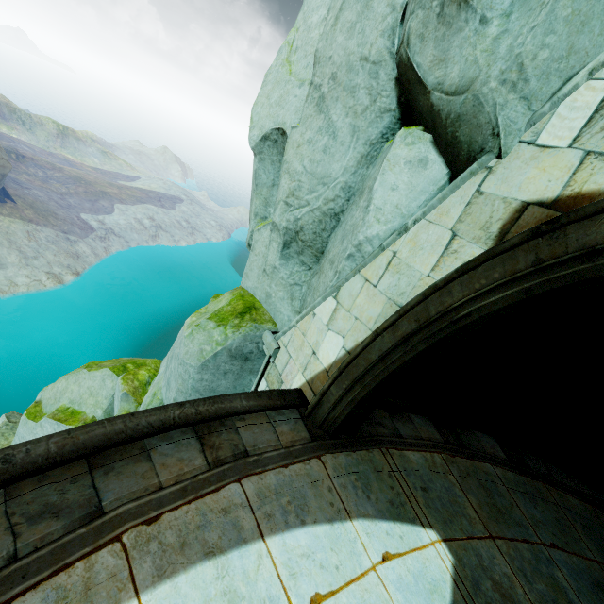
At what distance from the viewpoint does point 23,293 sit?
24.6 m

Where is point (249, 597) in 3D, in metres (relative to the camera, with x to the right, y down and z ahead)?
(-0.37, 2.09, 2.14)

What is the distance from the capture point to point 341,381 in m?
3.53

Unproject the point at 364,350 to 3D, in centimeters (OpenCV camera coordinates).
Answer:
(68, 53, 329)

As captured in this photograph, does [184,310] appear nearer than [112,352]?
No

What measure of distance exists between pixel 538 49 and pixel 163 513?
4.32 m

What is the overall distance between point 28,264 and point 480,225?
1353 inches

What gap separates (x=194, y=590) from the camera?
2.05 m

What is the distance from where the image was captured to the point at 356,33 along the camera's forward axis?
11.9 ft

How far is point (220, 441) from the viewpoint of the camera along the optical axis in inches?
122

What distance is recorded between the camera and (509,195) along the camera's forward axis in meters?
2.34

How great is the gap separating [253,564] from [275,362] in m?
2.77

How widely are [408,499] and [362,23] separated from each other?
5541 mm

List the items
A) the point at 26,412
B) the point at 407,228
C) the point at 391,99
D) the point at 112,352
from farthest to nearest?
the point at 112,352
the point at 26,412
the point at 391,99
the point at 407,228

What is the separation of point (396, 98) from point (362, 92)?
1.59 ft

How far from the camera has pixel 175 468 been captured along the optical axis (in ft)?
8.81

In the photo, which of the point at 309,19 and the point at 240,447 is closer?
the point at 240,447

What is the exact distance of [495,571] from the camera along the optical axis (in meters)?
3.10

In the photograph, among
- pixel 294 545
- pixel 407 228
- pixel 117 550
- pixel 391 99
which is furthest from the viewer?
pixel 391 99

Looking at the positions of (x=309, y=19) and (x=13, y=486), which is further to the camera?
(x=309, y=19)

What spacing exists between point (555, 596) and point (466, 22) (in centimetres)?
547

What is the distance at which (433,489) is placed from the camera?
3.72 metres

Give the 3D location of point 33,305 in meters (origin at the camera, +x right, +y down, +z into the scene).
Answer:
(-21.67, 0.27, 24.38)
